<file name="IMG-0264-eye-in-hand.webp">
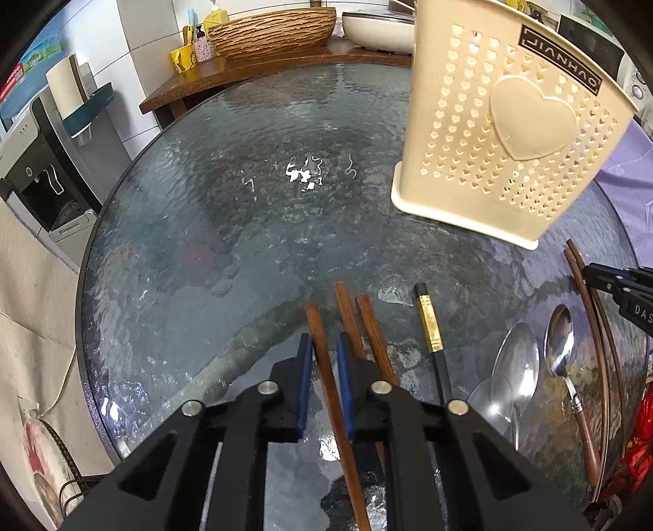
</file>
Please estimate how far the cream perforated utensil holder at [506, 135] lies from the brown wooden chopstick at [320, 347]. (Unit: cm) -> Just about 15.3 cm.
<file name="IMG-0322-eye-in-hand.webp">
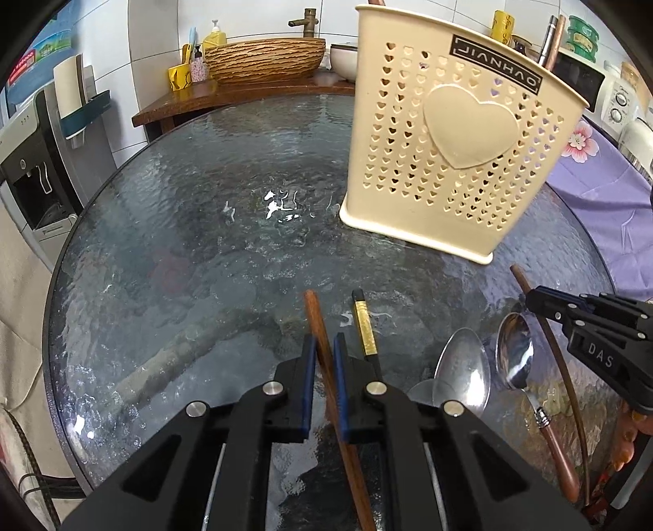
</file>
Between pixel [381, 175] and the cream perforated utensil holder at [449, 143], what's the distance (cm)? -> About 5.0 cm, straight-line.
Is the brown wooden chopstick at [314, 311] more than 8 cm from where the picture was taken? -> Yes
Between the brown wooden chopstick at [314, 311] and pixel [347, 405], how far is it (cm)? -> They're about 7.4 cm apart.
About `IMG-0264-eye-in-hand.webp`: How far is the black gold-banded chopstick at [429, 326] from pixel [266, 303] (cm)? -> Just about 9.5 cm.
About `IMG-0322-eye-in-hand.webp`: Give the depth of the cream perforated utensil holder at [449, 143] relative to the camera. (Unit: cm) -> Its depth is about 11.6 cm.
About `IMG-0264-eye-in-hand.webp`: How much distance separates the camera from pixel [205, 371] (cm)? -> That's 12.7 cm.
